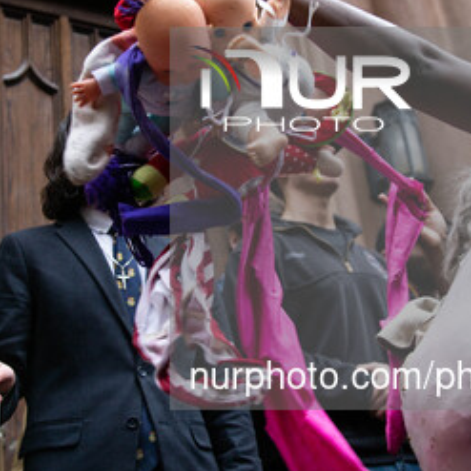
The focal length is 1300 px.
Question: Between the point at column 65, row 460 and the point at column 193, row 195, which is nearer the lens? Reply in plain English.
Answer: The point at column 193, row 195, it seems.

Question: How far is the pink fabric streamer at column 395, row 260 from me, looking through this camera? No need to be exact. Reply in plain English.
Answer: Close to 2.2 meters.

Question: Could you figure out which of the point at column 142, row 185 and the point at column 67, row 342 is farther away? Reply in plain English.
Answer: The point at column 67, row 342 is deeper.

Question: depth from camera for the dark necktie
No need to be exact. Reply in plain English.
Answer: Maybe 2.5 meters.

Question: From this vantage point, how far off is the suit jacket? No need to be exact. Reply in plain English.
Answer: That's 2.4 meters.

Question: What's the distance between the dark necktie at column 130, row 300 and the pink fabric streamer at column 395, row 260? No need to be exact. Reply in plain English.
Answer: ~0.6 meters

